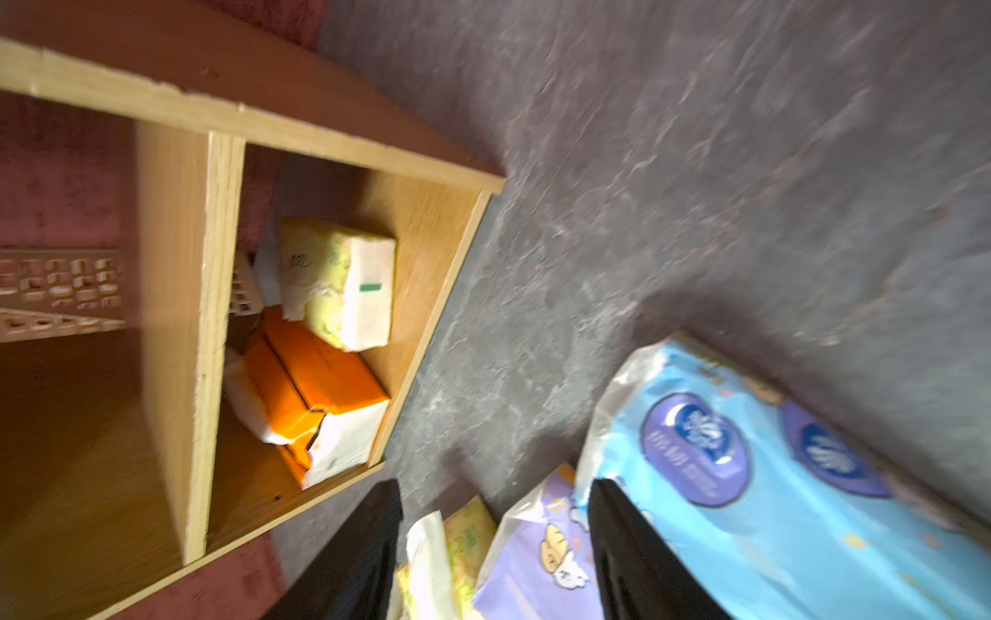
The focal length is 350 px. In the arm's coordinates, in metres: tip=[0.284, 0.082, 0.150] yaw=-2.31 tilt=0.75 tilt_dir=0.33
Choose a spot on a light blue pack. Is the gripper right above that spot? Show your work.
Light blue pack: pixel (803, 535)
Where the gripper would land: (626, 389)
Offset right in the image ~ 0.072 m
Offset up in the image ~ -0.042 m
Image right, in the arm's axes = (cos(yaw), sin(yaw)) = (cos(-2.31), sin(-2.31)) = (-0.674, -0.739)
Image up, in the arm's axes = (-sin(yaw), cos(yaw)) = (0.739, -0.674)
Move = offset right * image right + offset up * image up = 0.072 * (-0.674, -0.739) + (-0.042) * (0.739, -0.674) = (-0.080, -0.025) m
Goal = tip + move = (0.284, 0.082) + (-0.080, -0.025) = (0.204, 0.057) m
Length of the move = sqrt((-0.080)**2 + (-0.025)**2) = 0.084 m
Lined up (within 0.02 m)? 0.084 >= 0.02, so no
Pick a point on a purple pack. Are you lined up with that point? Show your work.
Purple pack: pixel (538, 569)
Where the gripper would land: (626, 389)
Offset right in the image ~ -0.038 m
Offset up in the image ~ -0.107 m
Image right, in the arm's axes = (cos(yaw), sin(yaw)) = (cos(-2.31), sin(-2.31)) = (-0.674, -0.739)
Image up, in the arm's axes = (-sin(yaw), cos(yaw)) = (0.739, -0.674)
Move = offset right * image right + offset up * image up = -0.038 * (-0.674, -0.739) + (-0.107) * (0.739, -0.674) = (-0.053, 0.100) m
Goal = tip + move = (0.284, 0.082) + (-0.053, 0.100) = (0.231, 0.182) m
Length of the move = sqrt((-0.053)**2 + 0.100**2) = 0.113 m
Lined up (within 0.02 m)? 0.113 >= 0.02, so no
